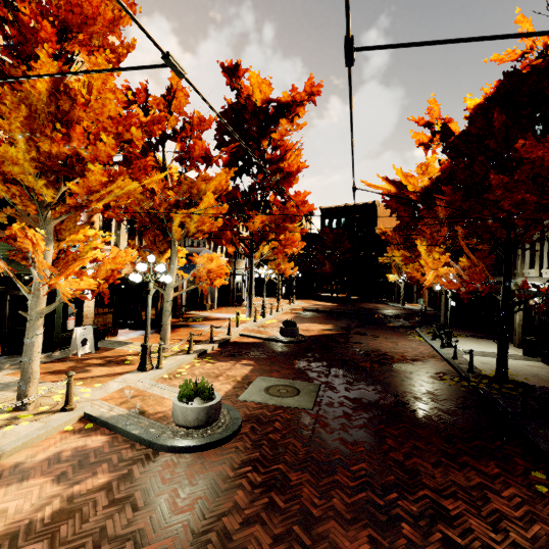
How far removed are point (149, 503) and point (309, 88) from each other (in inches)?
926

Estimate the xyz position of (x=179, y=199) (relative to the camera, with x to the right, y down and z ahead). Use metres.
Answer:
(-3.30, -2.63, 11.52)

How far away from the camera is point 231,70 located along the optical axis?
1982cm

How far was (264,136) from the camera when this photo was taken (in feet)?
67.9

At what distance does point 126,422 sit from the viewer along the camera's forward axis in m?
7.19

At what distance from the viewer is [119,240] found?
1525 centimetres

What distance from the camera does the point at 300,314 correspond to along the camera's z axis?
26759 millimetres

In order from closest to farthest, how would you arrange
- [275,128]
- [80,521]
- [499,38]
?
[499,38] < [80,521] < [275,128]

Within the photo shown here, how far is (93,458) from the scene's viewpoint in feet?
20.1

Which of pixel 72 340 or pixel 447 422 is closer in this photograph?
pixel 447 422

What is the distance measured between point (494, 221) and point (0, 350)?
17678mm

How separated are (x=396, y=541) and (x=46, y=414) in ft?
24.0

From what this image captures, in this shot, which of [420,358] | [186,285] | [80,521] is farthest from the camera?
[186,285]

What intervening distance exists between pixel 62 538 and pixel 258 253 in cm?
1840

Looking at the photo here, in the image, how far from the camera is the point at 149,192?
37.7 ft

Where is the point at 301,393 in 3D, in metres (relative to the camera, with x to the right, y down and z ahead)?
(0.82, 3.47, 9.60)

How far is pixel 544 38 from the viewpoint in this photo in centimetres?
692

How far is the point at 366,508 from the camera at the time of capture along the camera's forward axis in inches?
198

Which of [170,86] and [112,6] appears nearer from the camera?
[112,6]

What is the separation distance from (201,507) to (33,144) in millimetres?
7102

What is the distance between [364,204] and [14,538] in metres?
49.3

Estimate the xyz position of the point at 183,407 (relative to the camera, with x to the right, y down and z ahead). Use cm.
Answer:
(-186, 273, 688)

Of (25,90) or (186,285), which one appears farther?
(186,285)
